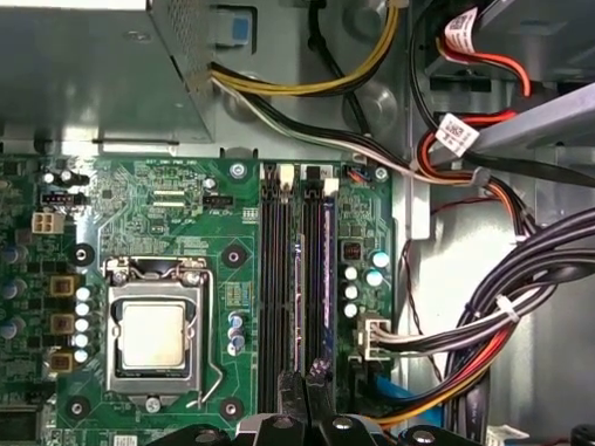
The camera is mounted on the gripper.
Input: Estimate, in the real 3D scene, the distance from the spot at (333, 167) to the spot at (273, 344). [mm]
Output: The real-world distance between the spot at (333, 167) and the spot at (273, 344) is approximately 93 millimeters.
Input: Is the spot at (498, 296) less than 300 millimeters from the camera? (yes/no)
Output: yes
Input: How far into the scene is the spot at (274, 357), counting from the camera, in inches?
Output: From the lens, the spot at (274, 357) is about 9.0 inches away.
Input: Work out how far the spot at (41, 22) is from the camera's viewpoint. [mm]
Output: From the viewpoint of this photo, the spot at (41, 22) is 96 millimeters away.
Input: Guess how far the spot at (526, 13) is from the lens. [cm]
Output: The spot at (526, 13) sits 17.2 centimeters from the camera.
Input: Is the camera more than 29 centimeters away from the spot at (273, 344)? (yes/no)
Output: no
